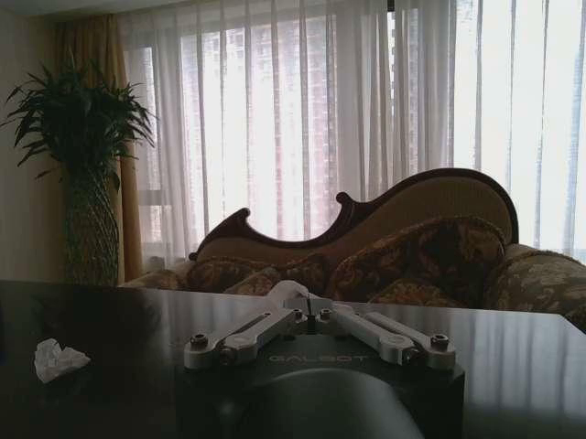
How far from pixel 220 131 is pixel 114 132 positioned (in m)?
0.749

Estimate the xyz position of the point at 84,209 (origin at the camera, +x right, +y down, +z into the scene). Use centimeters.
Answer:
(-119.1, -6.7, 206.3)

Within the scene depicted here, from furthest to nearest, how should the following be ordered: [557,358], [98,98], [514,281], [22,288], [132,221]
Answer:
[132,221] > [98,98] > [514,281] > [22,288] > [557,358]

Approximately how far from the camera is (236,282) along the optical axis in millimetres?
1704

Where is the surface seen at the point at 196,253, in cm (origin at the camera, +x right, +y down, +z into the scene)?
(-52.2, 18.2, 200.6)

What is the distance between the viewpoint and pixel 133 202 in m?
2.745

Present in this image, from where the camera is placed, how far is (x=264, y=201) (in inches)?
100.44

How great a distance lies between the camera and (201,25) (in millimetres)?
2543

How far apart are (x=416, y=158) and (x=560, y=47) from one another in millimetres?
977

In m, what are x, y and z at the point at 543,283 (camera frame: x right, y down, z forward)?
(0.774, 0.189, 1.081)

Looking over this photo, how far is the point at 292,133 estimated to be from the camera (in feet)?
8.053

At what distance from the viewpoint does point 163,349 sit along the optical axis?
0.456m

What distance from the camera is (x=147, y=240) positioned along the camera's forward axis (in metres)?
2.845

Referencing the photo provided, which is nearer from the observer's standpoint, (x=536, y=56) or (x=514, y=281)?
(x=514, y=281)

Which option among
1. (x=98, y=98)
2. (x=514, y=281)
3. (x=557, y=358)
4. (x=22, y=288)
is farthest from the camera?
(x=98, y=98)

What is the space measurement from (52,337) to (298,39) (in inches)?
93.35

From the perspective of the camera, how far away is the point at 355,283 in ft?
5.046

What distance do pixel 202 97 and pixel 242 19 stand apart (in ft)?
1.959

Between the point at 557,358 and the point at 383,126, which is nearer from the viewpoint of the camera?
the point at 557,358

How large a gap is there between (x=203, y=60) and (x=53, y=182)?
4.879 ft

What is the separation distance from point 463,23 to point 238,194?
179.8 centimetres

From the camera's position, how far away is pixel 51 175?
267.8 centimetres

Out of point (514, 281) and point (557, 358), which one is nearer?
point (557, 358)
